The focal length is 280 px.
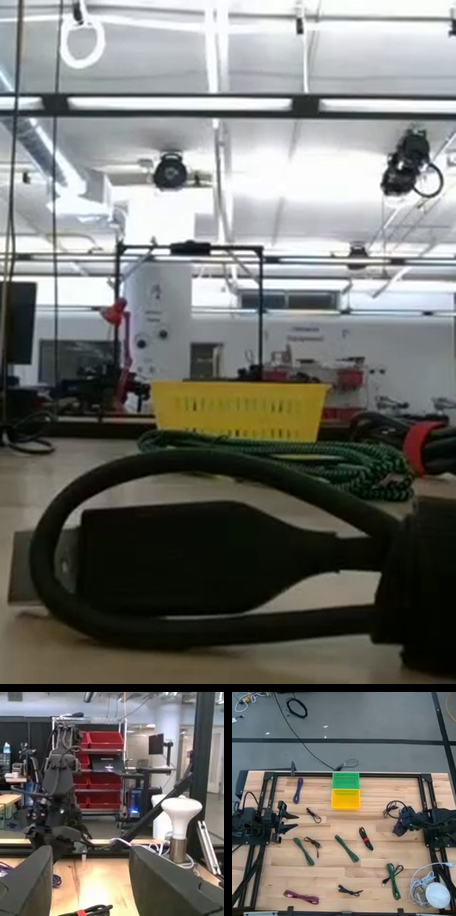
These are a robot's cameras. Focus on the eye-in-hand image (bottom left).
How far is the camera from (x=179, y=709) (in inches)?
203.58

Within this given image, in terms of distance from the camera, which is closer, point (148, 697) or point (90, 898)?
point (90, 898)

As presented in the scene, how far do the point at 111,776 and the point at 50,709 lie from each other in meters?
1.83

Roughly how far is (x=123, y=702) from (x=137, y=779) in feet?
6.58

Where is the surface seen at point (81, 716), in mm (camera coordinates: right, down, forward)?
(-545, -1519, 4866)

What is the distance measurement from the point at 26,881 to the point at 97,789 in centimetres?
421.5

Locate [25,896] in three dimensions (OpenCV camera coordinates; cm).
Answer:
(-2.1, 2.2, 6.4)

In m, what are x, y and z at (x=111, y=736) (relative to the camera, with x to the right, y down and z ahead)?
(-0.025, -1.051, 4.429)

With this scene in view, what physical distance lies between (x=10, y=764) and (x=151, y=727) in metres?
2.48

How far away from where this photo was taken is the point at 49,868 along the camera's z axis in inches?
3.52

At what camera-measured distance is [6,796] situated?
230.5cm

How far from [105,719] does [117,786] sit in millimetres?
1436

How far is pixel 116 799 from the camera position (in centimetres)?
437.0

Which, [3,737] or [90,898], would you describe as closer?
[90,898]

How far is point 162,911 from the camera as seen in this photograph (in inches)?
3.17

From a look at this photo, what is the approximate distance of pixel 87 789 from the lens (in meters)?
4.30

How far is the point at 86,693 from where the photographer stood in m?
5.12

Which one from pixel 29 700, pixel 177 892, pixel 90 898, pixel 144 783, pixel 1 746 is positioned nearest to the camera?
pixel 177 892

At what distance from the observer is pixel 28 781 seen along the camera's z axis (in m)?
4.32

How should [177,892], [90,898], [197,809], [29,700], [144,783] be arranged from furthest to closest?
[29,700]
[144,783]
[197,809]
[90,898]
[177,892]

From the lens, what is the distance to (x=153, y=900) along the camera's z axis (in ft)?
0.28

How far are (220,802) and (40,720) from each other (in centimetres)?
356.7

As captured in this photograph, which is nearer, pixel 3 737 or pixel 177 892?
pixel 177 892
